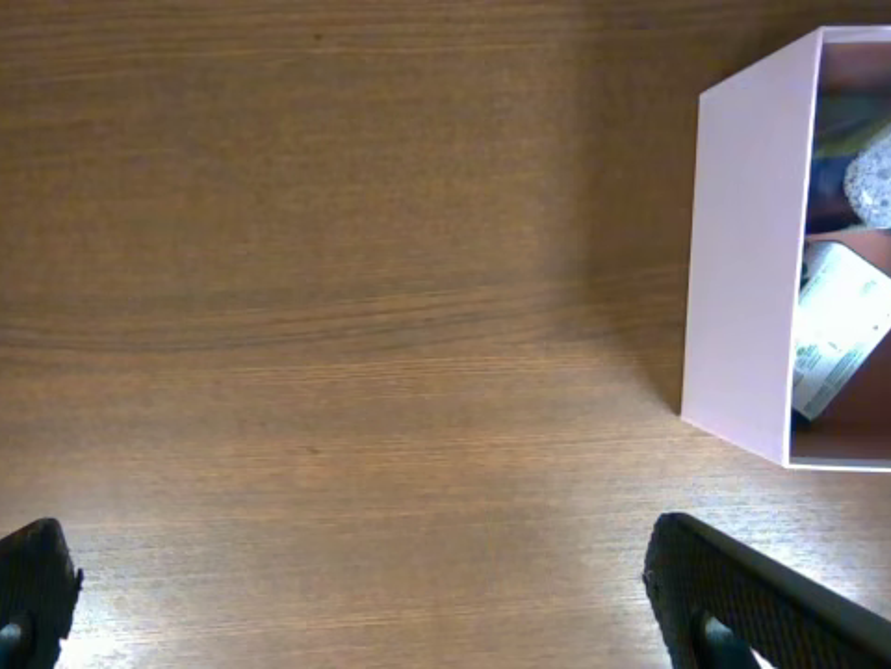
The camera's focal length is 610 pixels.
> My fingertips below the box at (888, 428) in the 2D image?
yes
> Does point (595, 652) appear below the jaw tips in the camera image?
yes
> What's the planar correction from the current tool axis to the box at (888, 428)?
right by 302 mm, down by 128 mm
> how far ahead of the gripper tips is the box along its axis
218 mm
